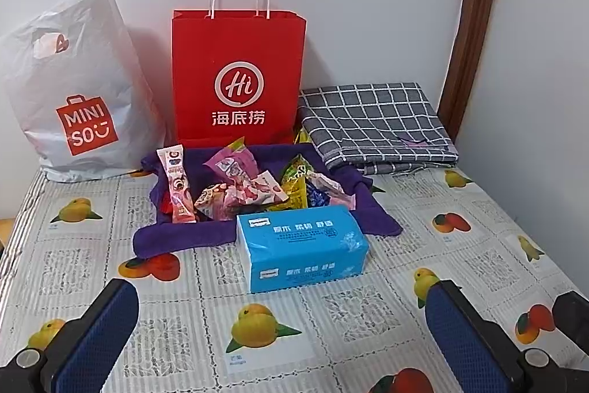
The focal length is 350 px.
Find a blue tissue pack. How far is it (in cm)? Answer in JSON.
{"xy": [301, 251], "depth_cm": 41.3}
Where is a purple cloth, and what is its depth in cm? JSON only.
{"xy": [167, 238], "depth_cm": 45.7}
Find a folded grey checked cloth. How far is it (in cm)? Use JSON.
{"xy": [374, 123], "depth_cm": 74.4}
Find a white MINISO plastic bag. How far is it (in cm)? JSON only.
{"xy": [80, 93], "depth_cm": 47.9}
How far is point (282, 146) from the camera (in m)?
0.668
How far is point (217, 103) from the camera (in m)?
0.604
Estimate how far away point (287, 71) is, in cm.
60.4
